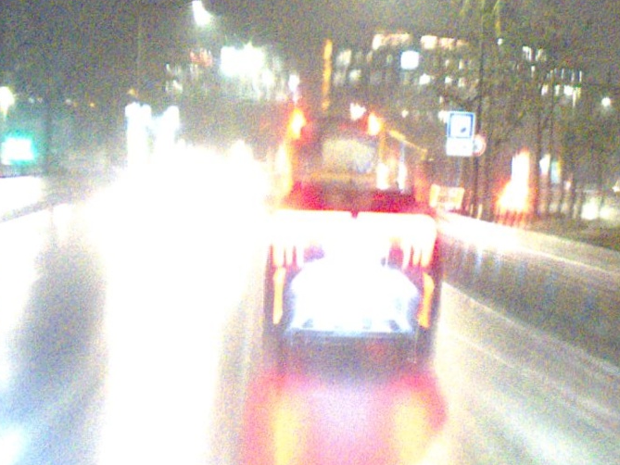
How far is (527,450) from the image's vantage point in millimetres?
8837

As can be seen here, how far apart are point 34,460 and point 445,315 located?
6011 millimetres

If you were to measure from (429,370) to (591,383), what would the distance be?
6.74 feet

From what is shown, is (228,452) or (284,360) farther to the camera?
(284,360)

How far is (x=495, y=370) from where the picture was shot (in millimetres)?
12981

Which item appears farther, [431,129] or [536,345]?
[431,129]

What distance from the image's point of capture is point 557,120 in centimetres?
6198

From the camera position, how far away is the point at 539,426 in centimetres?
992

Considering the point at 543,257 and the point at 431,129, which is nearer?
the point at 543,257

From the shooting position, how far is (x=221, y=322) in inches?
536

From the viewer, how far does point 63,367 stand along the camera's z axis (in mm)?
12501

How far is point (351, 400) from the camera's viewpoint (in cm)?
1349

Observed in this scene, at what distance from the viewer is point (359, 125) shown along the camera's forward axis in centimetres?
3542

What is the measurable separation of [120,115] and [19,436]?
5481cm

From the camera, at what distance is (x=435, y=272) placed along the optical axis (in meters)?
13.5

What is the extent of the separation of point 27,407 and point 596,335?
6692mm

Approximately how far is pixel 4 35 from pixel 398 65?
34.4 feet

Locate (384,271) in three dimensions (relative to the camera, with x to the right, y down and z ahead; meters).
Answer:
(0.67, 0.34, 13.59)

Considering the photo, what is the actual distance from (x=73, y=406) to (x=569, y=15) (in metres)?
18.3

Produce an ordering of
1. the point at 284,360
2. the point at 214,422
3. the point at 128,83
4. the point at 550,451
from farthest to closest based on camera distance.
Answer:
1. the point at 128,83
2. the point at 284,360
3. the point at 214,422
4. the point at 550,451

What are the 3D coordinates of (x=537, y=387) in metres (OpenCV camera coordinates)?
(1.75, 1.14, 11.50)

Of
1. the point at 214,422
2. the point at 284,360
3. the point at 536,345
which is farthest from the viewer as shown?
the point at 536,345

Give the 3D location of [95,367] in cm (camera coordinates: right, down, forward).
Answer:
(-175, 105, 1234)
